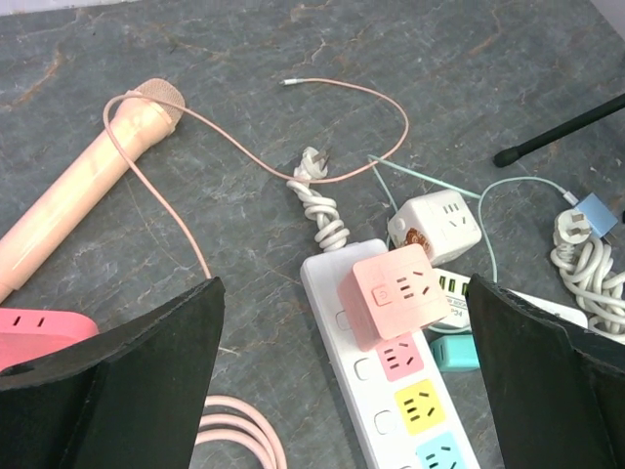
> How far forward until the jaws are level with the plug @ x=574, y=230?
Roughly 19.2 centimetres
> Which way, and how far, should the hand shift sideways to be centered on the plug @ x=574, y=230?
22.6 centimetres right
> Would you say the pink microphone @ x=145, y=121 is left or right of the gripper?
Left
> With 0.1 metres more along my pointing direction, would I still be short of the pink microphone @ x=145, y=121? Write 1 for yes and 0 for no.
1
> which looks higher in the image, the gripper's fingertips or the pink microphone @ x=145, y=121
The pink microphone @ x=145, y=121
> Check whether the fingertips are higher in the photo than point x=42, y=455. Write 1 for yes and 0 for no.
1
